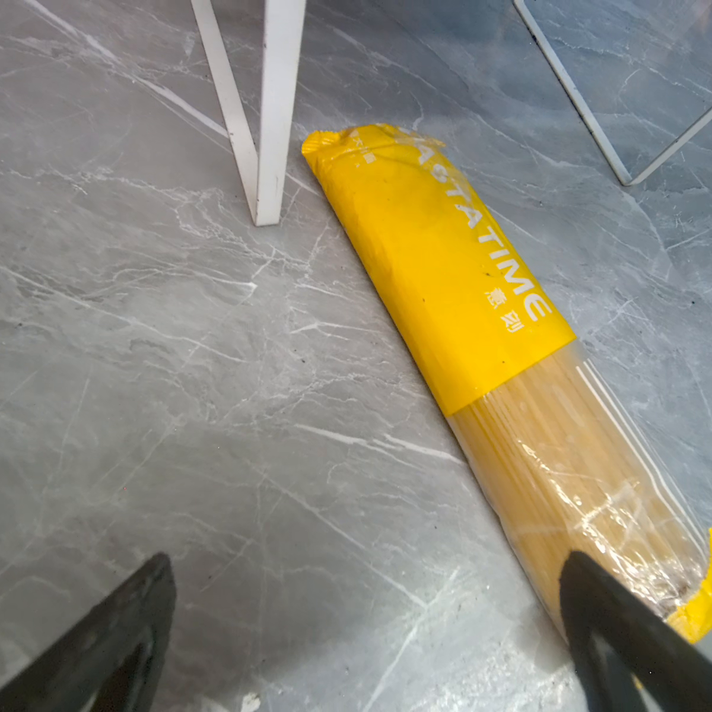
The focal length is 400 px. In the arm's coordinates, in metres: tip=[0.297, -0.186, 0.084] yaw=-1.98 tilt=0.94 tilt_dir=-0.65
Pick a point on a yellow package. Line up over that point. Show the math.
Yellow package: at (568, 473)
Going straight down, the gripper lands at: (319, 564)
Offset right in the picture ≈ 0.098 m
Offset up in the picture ≈ 0.032 m
Picture right, in the arm's axes = (cos(yaw), sin(yaw)) = (cos(-1.98), sin(-1.98)) = (-0.398, -0.917)
Picture up, in the arm's axes = (-sin(yaw), cos(yaw)) = (0.917, -0.398)
Move = offset right * picture right + offset up * picture up = 0.098 * (-0.398, -0.917) + 0.032 * (0.917, -0.398) = (-0.010, -0.103) m
Goal = tip + move = (0.297, -0.186) + (-0.010, -0.103) = (0.287, -0.289) m
Distance to move = sqrt((-0.010)^2 + (-0.103)^2) = 0.103 m
Lined up before moving (within 0.02 m)? 0.103 >= 0.02, so no
